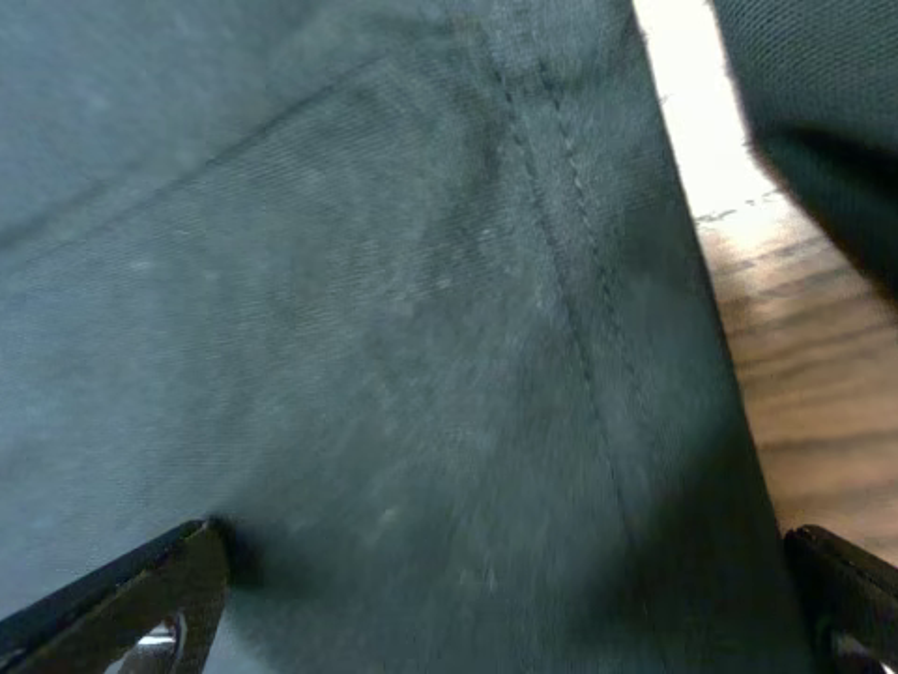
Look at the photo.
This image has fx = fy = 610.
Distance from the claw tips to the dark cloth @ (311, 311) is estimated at 0.05 m.
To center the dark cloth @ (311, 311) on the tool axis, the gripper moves 0.03 m to the left and 0.03 m up.
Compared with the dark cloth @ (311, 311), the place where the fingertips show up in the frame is lower.
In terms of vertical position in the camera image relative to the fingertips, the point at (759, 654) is further down.
